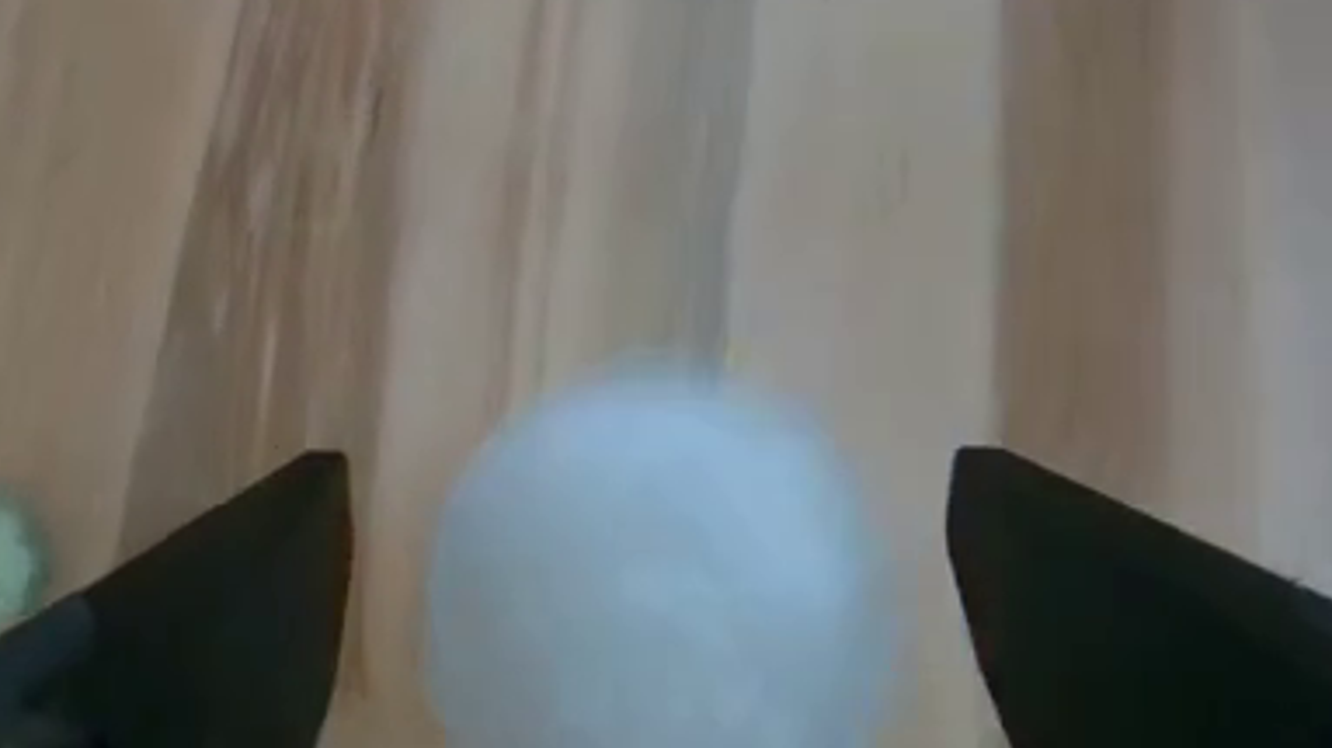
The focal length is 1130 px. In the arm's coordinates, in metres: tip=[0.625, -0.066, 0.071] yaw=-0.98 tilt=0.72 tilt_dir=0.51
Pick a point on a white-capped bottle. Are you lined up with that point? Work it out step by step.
White-capped bottle: pixel (659, 610)
Where the gripper would land, going straight down: (615, 493)
Gap right in the picture ≈ 0.003 m
Gap up in the picture ≈ -0.012 m
Picture right, in the arm's axes = (cos(yaw), sin(yaw)) = (cos(-0.98), sin(-0.98)) = (0.557, -0.830)
Picture up, in the arm's axes = (-sin(yaw), cos(yaw)) = (0.830, 0.557)
Move = gap right * picture right + gap up * picture up = 0.003 * (0.557, -0.830) + (-0.012) * (0.830, 0.557) = (-0.008, -0.009) m
Target = tip + move = (0.625, -0.066) + (-0.008, -0.009) = (0.617, -0.075) m
Length of the move = sqrt((-0.008)^2 + (-0.009)^2) = 0.012 m
Lined up (within 0.02 m)? 0.012 < 0.02, so yes
